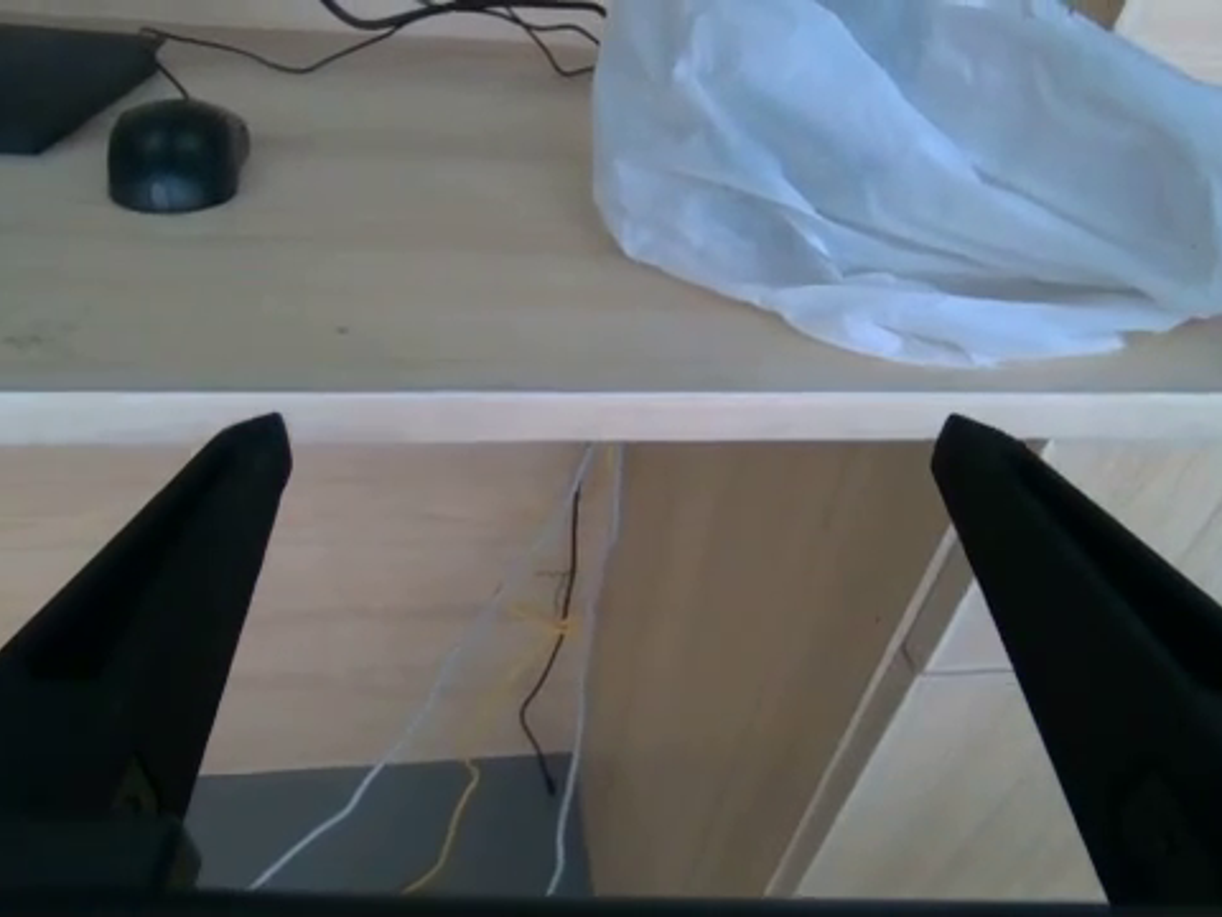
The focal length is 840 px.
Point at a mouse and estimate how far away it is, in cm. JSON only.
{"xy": [182, 141], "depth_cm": 33.9}
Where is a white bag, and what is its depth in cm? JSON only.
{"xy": [933, 174], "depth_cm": 25.8}
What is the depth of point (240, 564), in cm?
11.2
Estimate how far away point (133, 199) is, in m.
0.337
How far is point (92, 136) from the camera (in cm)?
40.0
